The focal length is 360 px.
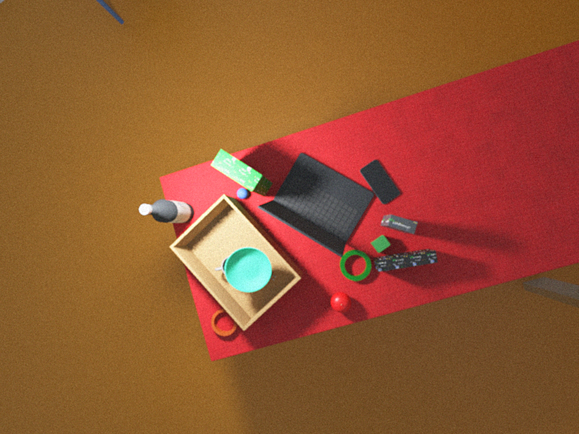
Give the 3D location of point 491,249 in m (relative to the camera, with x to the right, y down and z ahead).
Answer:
(0.692, 0.110, 1.240)

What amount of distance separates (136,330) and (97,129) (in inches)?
50.73

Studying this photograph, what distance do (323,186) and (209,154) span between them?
1138 millimetres

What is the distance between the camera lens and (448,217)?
1258mm

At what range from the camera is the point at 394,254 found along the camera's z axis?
1.267 m

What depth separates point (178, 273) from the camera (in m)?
2.222

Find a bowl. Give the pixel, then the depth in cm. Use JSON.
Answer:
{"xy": [247, 269], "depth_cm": 123.7}

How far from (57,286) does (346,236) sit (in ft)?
6.560

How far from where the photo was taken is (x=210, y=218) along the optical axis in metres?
1.310

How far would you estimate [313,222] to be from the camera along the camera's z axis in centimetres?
129.7

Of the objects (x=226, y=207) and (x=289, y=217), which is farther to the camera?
(x=226, y=207)

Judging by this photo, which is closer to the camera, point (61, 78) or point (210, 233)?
point (210, 233)

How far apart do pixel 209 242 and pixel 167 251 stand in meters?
1.002

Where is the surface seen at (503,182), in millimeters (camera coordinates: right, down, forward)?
(732, -118, 1241)

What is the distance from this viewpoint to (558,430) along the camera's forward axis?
6.458 feet

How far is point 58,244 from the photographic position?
7.586ft

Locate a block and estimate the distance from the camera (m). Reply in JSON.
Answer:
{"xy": [380, 244], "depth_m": 1.239}

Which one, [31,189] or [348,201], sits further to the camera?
[31,189]

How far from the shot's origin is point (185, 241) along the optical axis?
1.304 metres

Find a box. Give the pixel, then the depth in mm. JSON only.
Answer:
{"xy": [405, 260], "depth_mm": 1181}
